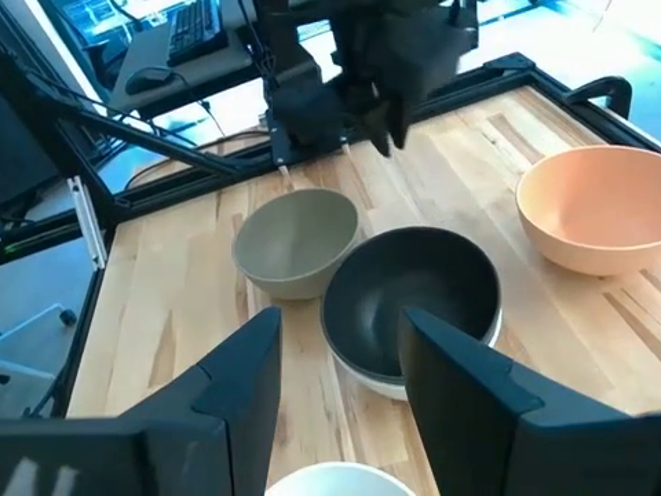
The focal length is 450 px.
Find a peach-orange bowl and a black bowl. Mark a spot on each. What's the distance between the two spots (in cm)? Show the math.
Peach-orange bowl: at (612, 200), depth ≈ 46.5 cm
Black bowl: at (419, 267), depth ≈ 43.7 cm
Difference in the image plane ≈ 22.2 cm
Depth difference = 46.5 − 43.7 = 2.8 cm
Distance = √(difference in the image plane² + depth difference²) = √(22.2² + 2.8²) = 22.4 cm
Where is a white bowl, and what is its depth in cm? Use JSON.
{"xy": [336, 477], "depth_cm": 31.7}
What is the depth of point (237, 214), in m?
0.698
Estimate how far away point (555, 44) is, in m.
2.485
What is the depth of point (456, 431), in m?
0.075
